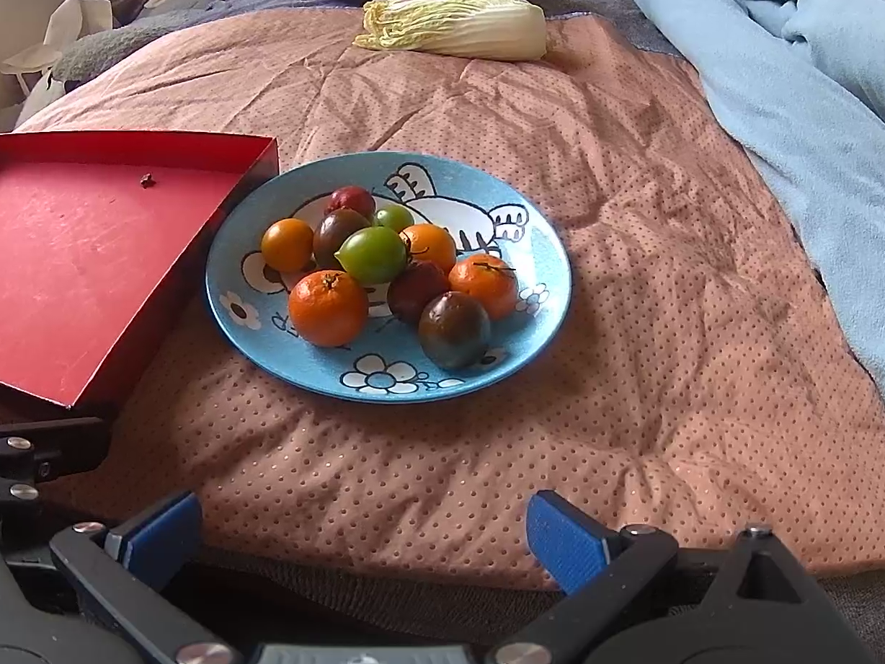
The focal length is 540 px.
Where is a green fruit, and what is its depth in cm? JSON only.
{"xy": [371, 254], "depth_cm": 26.5}
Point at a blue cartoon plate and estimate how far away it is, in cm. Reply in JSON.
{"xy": [547, 322], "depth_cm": 26.4}
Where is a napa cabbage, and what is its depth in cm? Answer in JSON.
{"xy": [457, 24], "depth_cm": 46.8}
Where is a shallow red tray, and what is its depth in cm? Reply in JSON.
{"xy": [34, 264], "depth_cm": 32.4}
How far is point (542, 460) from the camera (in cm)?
22.6
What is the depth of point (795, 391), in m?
0.234
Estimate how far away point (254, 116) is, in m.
0.430
